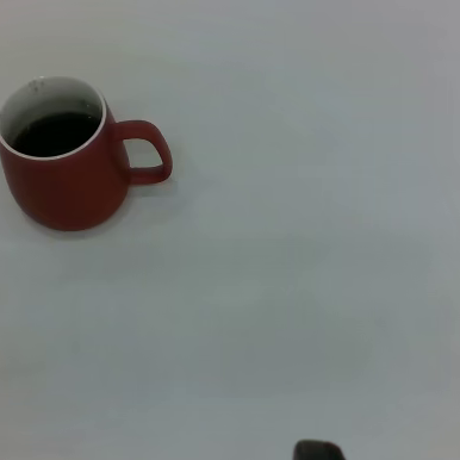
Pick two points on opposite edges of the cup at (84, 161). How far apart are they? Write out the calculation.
True size ≈ 11.6 cm
Edges: (29, 81), (117, 209)
Size in the image = √((117 - 29)² + (209 - 81)²) = 155 px
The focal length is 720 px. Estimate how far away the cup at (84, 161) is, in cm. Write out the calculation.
Distance = focal length · true size / size in the image = 720 · 11.6 / 155 = 53.9 cm
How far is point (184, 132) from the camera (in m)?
0.627
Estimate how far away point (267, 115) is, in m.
0.637
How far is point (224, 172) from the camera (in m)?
0.605
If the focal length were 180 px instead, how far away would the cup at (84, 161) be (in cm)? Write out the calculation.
Distance = focal length · true size / size in the image = 180 · 11.6 / 155 = 13.5 cm
